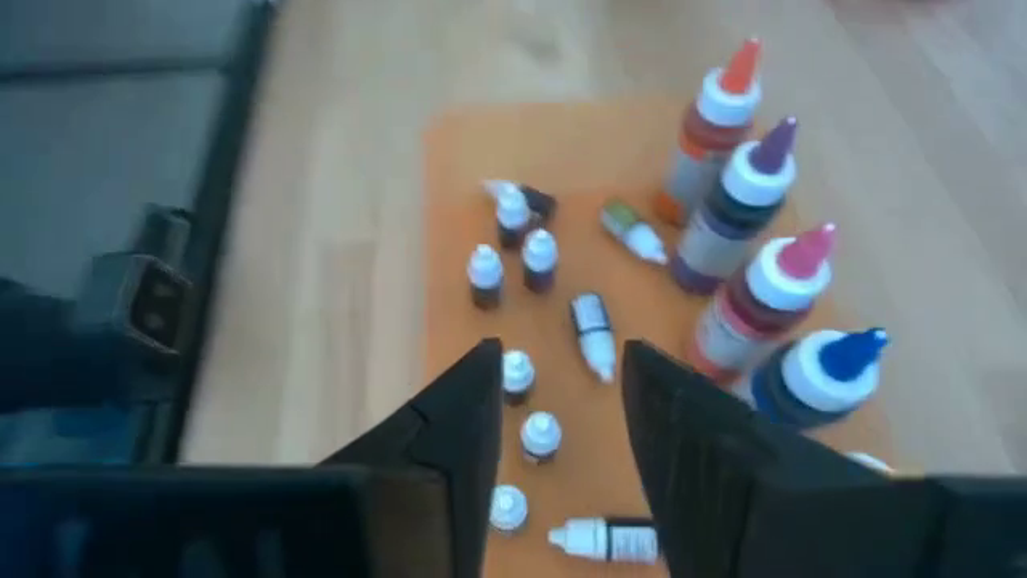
Prompt: Is the gripper opening of 3 cm too narrow to fit around the small white-capped bottle at column 539, row 431?
Response: no

Prompt: Tell me if the small dark food coloring bottle at column 483, row 265 is up or down from the small white-capped bottle at column 539, row 431 in this photo.
Response: up

